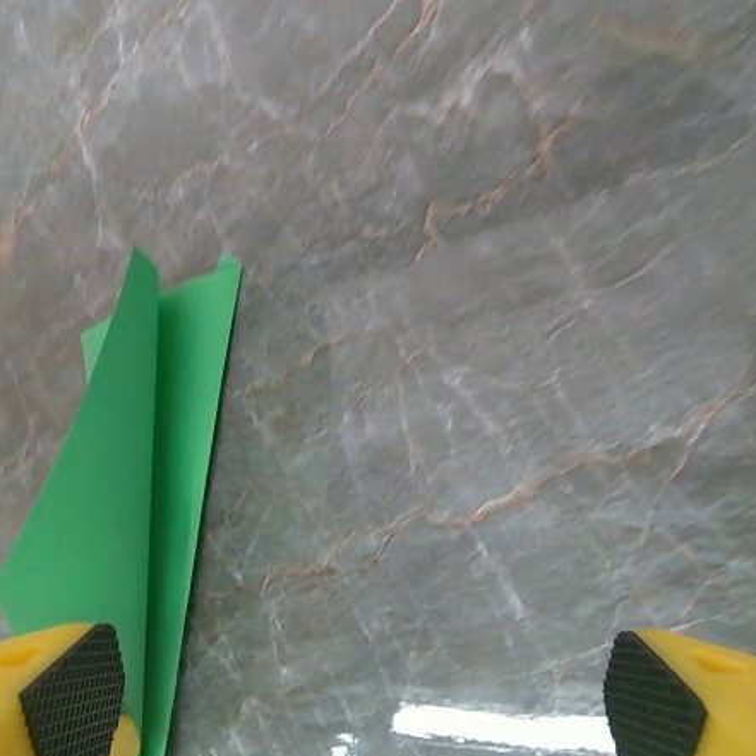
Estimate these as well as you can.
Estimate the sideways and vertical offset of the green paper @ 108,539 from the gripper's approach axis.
7.4 cm left, 4.7 cm down
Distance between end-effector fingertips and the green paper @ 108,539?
12.4 cm
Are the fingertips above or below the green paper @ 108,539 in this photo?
below
